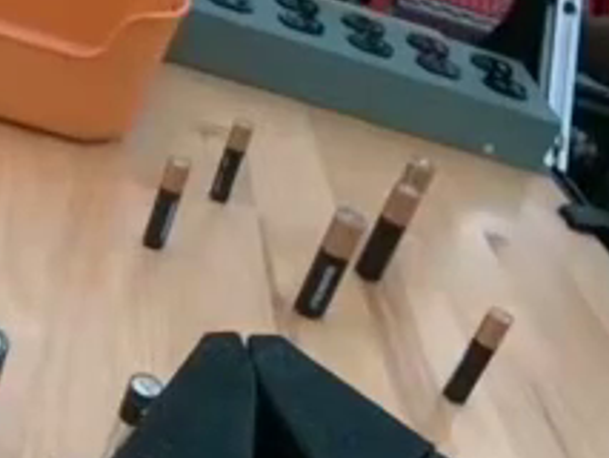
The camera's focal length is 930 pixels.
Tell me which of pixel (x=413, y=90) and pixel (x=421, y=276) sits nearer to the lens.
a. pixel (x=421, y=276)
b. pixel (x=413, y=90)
a. pixel (x=421, y=276)
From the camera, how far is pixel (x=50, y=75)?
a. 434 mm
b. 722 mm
a. 434 mm
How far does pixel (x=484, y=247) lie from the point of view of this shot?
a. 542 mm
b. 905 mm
a. 542 mm
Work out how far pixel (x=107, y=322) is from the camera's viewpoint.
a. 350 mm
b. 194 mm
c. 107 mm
a. 350 mm
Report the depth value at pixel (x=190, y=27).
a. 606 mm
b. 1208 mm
a. 606 mm
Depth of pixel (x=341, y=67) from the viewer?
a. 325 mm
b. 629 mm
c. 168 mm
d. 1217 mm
b. 629 mm
